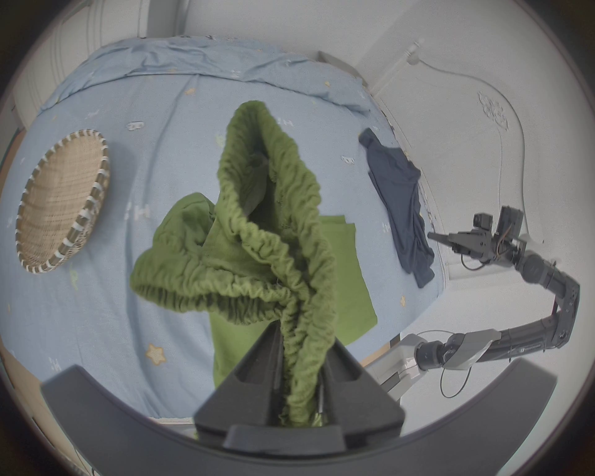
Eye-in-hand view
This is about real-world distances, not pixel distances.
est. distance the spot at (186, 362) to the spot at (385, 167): 818 mm.
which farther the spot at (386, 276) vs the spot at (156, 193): The spot at (386, 276).
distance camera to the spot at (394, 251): 464 mm.
